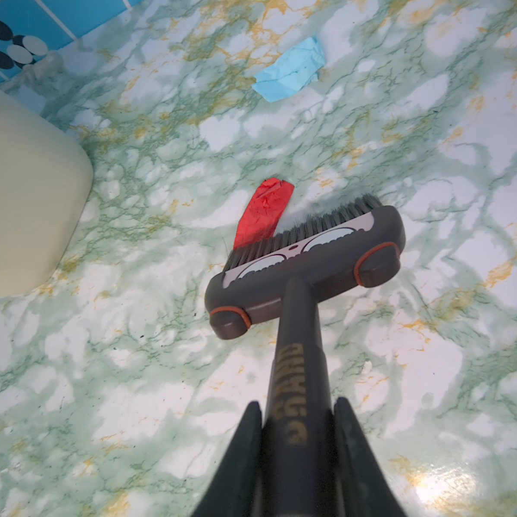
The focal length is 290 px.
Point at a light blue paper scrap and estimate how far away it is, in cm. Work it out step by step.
Pixel: (293, 70)
Edges: (258, 92), (323, 51)
Apparent size = sqrt((323 - 258)^2 + (92 - 51)^2) = 77 px
True size: about 7.5 cm
Depth = focal length * true size / apparent size = 290 * 7.5 / 77 = 28.2 cm
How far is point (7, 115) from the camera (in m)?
0.244
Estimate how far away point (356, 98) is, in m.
0.286
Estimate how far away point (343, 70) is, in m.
0.295
